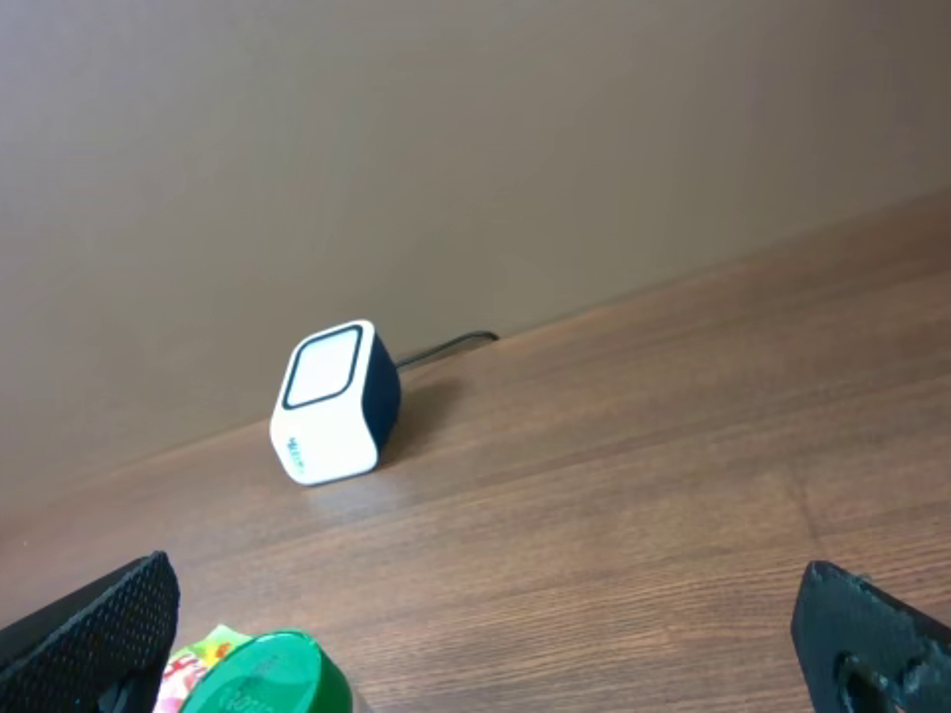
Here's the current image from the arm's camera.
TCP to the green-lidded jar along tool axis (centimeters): 9.5
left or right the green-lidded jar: left
